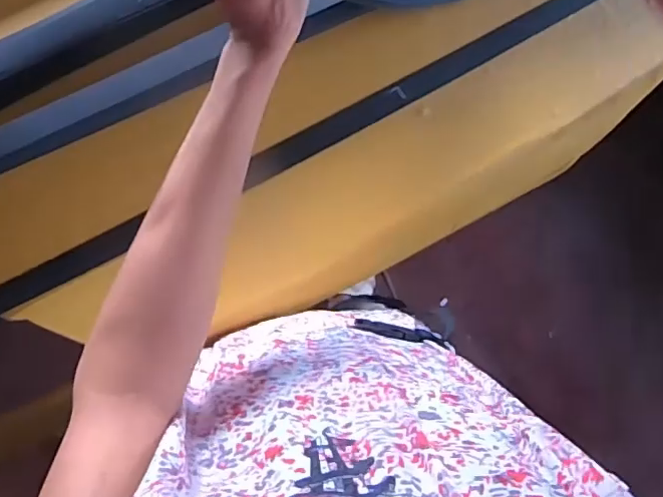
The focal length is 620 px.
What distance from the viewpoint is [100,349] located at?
35.7 cm

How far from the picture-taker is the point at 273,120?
23.44 inches

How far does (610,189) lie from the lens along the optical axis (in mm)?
1269

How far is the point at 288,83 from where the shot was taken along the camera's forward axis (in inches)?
23.60

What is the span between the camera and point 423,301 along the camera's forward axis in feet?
5.02

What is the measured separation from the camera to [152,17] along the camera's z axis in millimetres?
592

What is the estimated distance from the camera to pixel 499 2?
2.172ft

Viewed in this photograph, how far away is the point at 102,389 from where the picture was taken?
35.2 centimetres

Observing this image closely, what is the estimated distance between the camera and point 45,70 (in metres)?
0.56

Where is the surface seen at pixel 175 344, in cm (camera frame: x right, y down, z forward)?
(-9.5, 6.3, 37.7)
